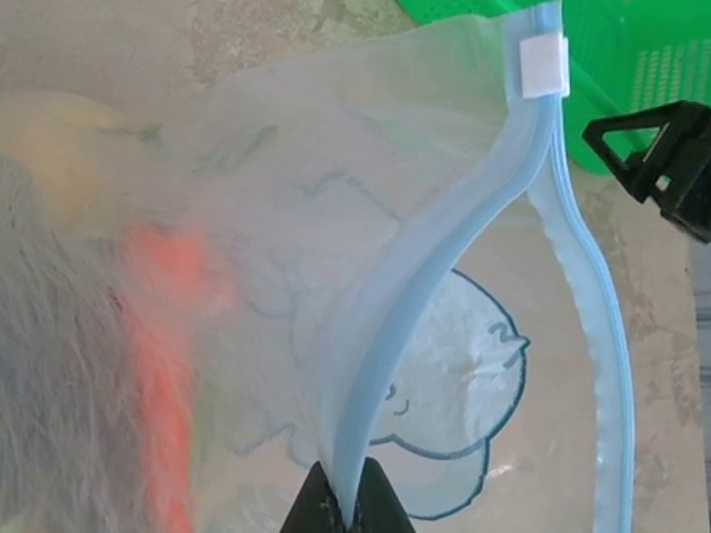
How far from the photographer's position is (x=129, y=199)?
1.085 ft

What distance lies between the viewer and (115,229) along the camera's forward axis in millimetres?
318

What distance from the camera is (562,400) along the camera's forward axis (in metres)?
0.56

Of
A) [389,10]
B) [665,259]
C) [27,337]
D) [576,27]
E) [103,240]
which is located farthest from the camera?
[665,259]

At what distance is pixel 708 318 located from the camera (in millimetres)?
787

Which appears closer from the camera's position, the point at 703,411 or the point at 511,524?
the point at 511,524

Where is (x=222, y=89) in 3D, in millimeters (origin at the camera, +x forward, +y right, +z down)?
(378, -82, -109)

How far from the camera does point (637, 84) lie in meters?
0.66

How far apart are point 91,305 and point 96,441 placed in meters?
0.07

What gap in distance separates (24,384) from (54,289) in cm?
4.8

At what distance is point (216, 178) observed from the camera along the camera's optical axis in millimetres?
360

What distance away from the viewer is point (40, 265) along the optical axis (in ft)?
0.98

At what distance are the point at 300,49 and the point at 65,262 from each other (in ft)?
0.71

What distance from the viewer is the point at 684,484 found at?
26.78 inches

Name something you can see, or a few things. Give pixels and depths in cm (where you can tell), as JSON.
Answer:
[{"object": "orange toy carrot", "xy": [164, 375], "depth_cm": 32.9}, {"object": "clear flat plastic bag", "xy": [311, 262]}, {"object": "small white slider", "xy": [543, 64]}]

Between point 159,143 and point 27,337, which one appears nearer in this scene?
point 27,337

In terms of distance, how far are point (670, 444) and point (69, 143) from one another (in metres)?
0.65

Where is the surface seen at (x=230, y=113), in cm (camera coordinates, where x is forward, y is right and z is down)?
(37.7, -7.6, -9.3)
